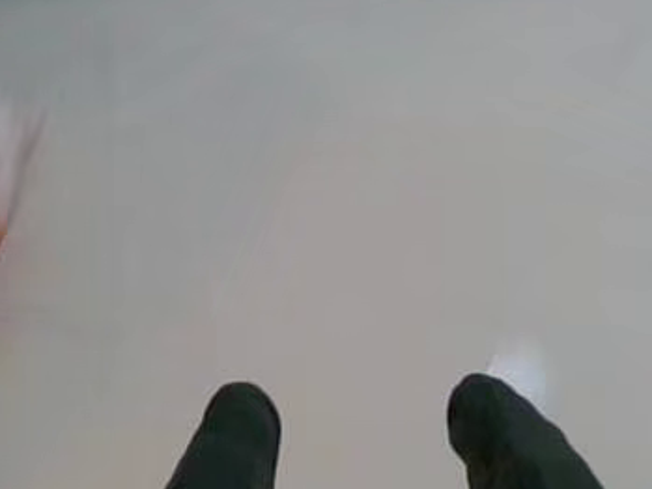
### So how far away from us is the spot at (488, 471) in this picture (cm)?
The depth is 8.9 centimeters.

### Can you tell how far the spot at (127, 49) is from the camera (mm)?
The depth is 872 millimeters.

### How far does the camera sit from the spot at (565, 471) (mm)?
I'd estimate 79 millimeters.

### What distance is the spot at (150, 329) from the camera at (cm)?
The camera is 55.2 centimeters from the spot at (150, 329).

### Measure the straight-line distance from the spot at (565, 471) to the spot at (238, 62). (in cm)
That's roughly 79.4 centimeters.

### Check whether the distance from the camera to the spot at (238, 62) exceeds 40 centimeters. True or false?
true

